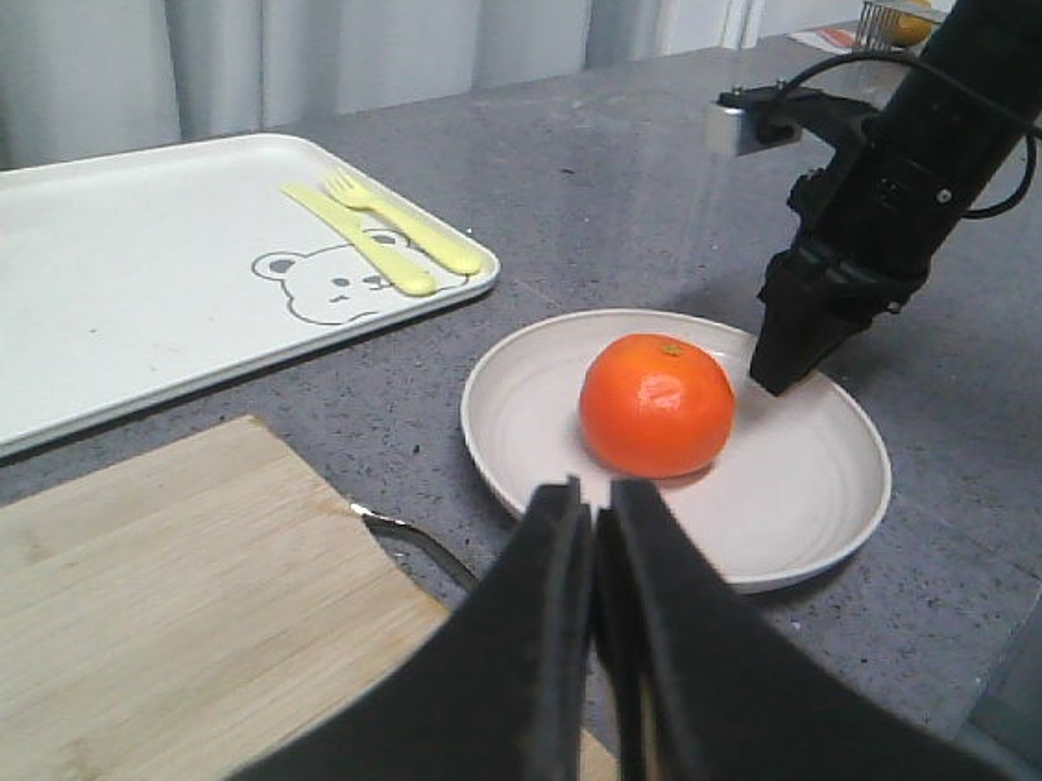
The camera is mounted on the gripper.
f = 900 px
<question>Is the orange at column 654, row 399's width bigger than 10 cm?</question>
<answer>no</answer>
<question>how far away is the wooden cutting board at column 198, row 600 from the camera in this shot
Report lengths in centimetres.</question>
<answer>Seen from the camera, the wooden cutting board at column 198, row 600 lies at a depth of 31.5 cm.</answer>
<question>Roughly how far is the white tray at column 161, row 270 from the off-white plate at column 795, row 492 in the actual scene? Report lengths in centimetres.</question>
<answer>As the crow flies, the white tray at column 161, row 270 to the off-white plate at column 795, row 492 is 37.0 cm.</answer>
